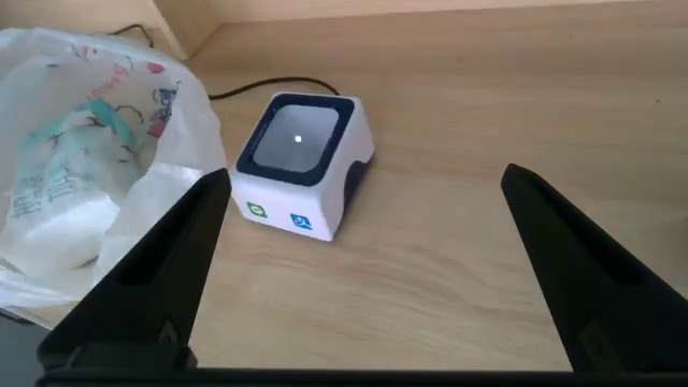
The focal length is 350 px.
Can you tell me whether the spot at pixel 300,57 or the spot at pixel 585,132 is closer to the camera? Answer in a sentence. The spot at pixel 585,132 is nearer.
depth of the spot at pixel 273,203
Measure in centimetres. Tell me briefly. Approximately 29.0 centimetres.
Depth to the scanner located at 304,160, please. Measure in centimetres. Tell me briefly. Roughly 29.0 centimetres from the viewpoint.
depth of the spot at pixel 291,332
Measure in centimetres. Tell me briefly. Looks like 25.5 centimetres.
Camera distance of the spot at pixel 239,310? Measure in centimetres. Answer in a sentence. The spot at pixel 239,310 sits about 27.2 centimetres away.
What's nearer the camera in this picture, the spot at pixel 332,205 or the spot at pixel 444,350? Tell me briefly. The spot at pixel 444,350.
